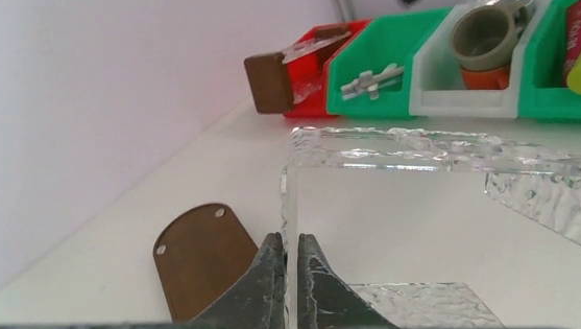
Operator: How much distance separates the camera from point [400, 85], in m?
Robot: 0.596
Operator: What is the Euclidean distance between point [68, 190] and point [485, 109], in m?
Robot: 0.568
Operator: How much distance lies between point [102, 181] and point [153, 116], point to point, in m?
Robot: 0.129
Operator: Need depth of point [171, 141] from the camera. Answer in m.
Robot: 0.753
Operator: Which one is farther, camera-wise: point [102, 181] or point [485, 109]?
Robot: point [102, 181]
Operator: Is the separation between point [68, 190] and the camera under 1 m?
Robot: yes
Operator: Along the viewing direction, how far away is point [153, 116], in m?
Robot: 0.725
